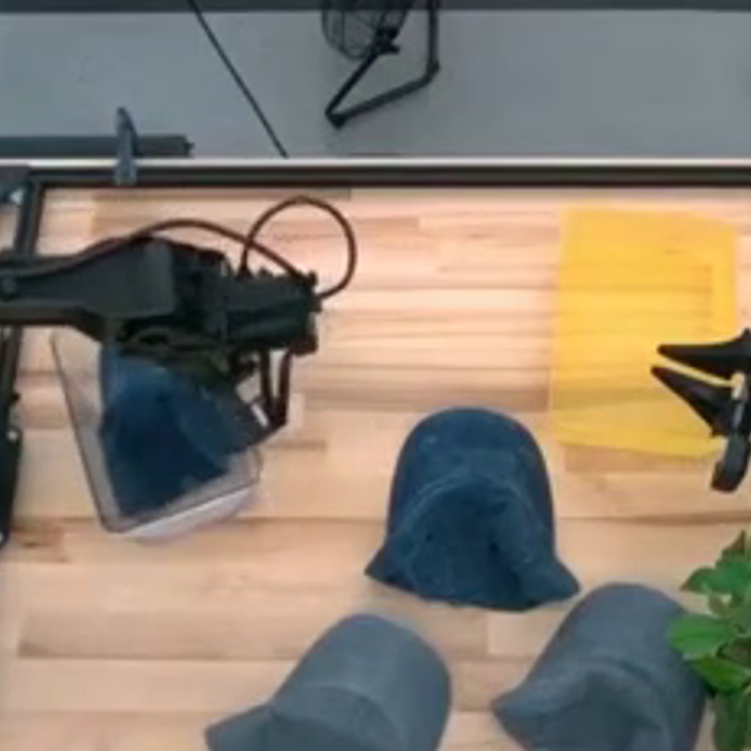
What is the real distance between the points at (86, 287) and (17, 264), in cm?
4.7
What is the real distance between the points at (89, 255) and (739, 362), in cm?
55.9
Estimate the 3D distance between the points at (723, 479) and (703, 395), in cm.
7.6
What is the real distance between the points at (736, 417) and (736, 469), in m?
0.058
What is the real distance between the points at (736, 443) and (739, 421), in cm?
4.1
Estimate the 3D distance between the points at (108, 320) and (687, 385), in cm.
49.3
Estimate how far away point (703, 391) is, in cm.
89.4
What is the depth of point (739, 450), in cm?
85.0
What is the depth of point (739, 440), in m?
0.854
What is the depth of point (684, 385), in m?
0.902
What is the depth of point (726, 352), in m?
0.903
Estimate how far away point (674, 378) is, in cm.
90.7
